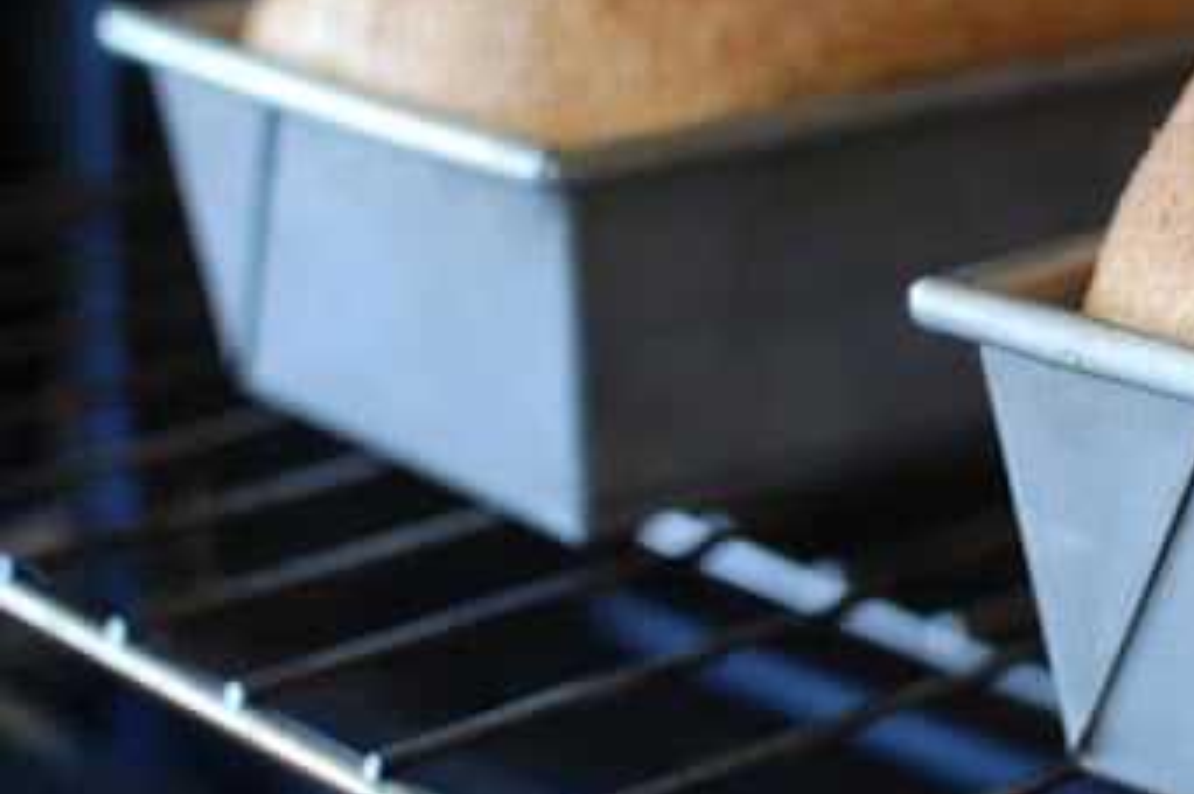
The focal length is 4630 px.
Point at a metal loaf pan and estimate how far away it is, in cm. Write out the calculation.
Pixel: (625, 271)
Endpoints: (204, 271), (1108, 208)
Size in the image = √((1108 - 204)² + (271 - 208)²) = 906 px
Real size ≈ 16.4 cm
Distance from the camera = focal length · real size / size in the image = 4630 · 16.4 / 906 = 83.8 cm
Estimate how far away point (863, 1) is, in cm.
86.1
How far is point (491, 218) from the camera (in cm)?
81.6
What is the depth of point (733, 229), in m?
0.824
